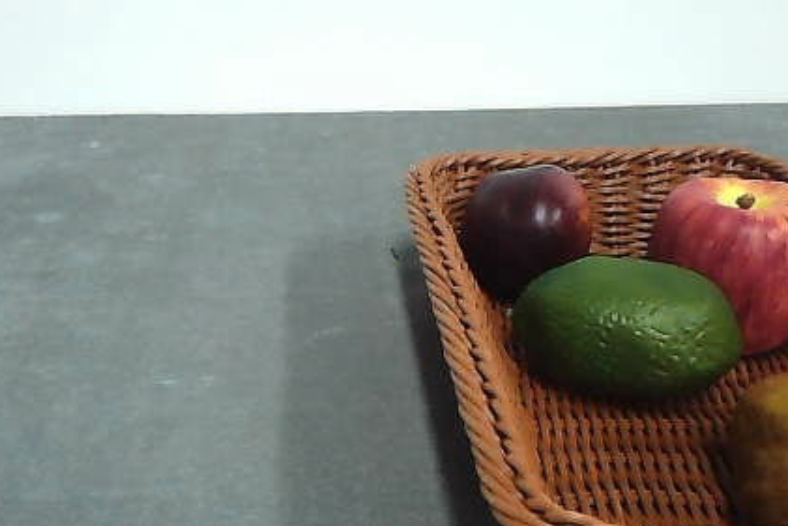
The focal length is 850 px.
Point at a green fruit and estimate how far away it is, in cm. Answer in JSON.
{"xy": [626, 328], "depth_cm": 30.9}
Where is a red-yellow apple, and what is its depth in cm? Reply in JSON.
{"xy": [755, 236], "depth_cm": 33.3}
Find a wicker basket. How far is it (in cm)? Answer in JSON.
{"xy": [605, 489], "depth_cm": 29.7}
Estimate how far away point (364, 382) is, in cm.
36.7
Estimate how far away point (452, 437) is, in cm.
33.5
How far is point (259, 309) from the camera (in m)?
0.421
